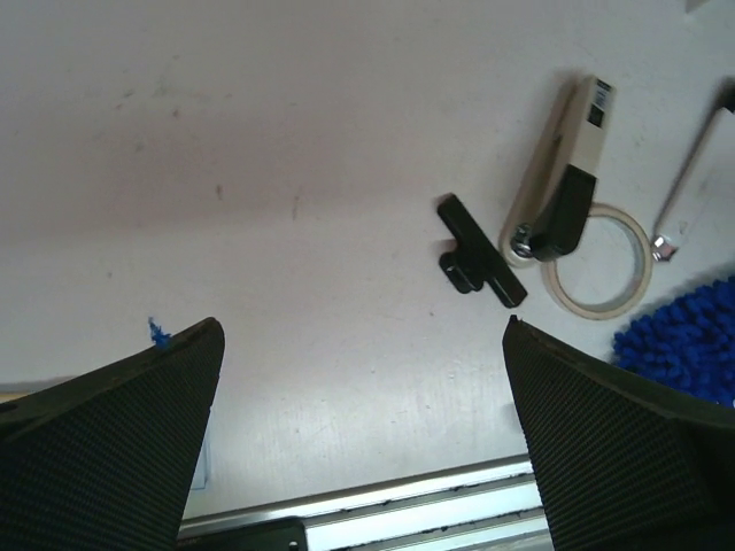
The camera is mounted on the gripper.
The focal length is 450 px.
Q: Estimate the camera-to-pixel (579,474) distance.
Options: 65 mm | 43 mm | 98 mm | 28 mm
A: 98 mm
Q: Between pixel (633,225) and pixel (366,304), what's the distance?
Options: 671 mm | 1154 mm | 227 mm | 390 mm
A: 227 mm
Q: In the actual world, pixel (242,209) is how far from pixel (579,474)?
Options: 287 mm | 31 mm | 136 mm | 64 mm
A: 287 mm
